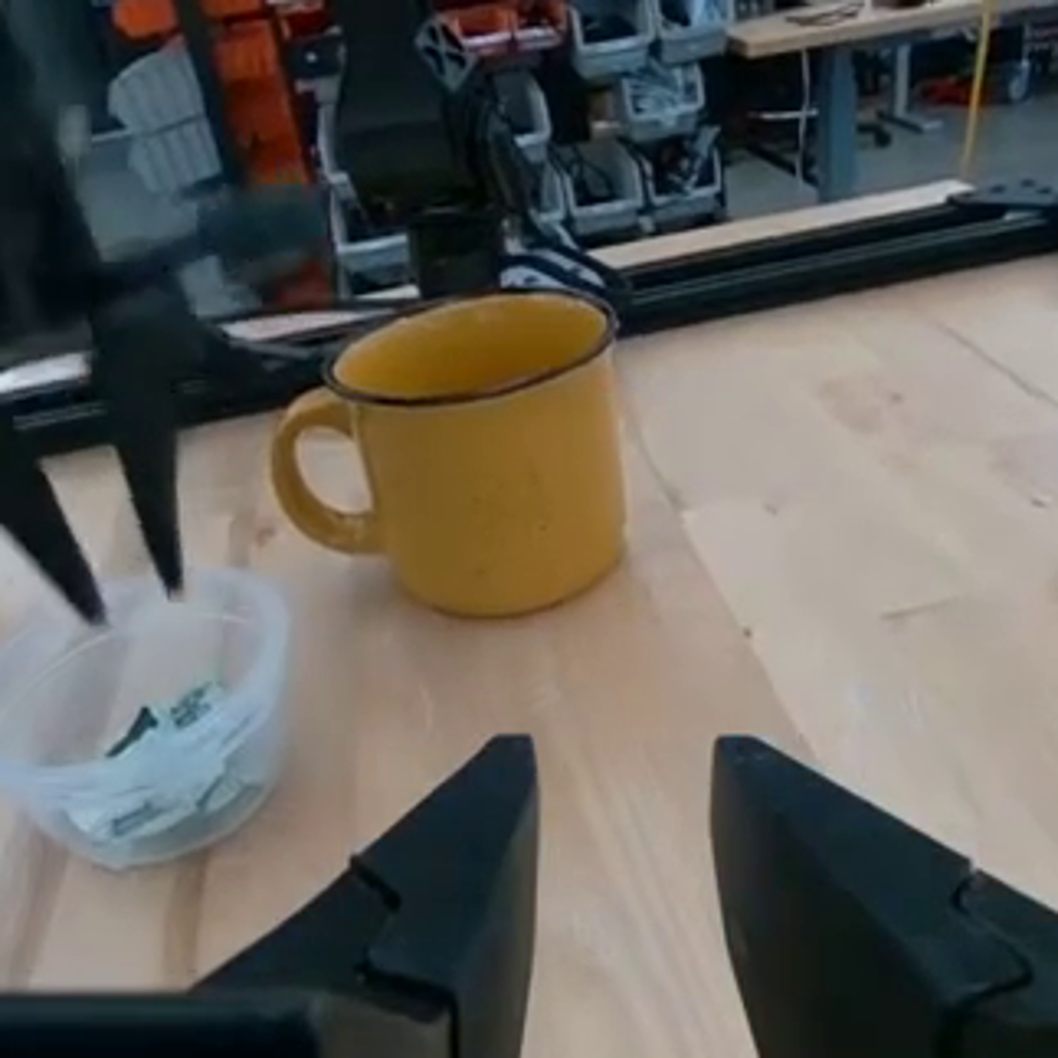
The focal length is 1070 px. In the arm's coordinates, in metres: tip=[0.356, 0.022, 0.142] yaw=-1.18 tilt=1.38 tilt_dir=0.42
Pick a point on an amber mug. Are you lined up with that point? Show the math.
Amber mug: pixel (486, 453)
Spot straight below the gripper: below the picture
Gap right in the picture ≈ -0.034 m
Gap up in the picture ≈ 0.252 m
Picture right, in the arm's axes = (cos(yaw), sin(yaw)) = (cos(-1.18), sin(-1.18)) = (0.381, -0.925)
Picture up, in the arm's axes = (-sin(yaw), cos(yaw)) = (0.925, 0.381)
Move = gap right × picture right + gap up × picture up = -0.034 × (0.381, -0.925) + 0.252 × (0.925, 0.381) = (0.220, 0.127) m
Goal = tip + move = (0.356, 0.022) + (0.220, 0.127) = (0.576, 0.149) m
Distance to move = √(0.220² + 0.127²) = 0.254 m
Lined up (within 0.02 m)? 0.254 ≥ 0.02, so no
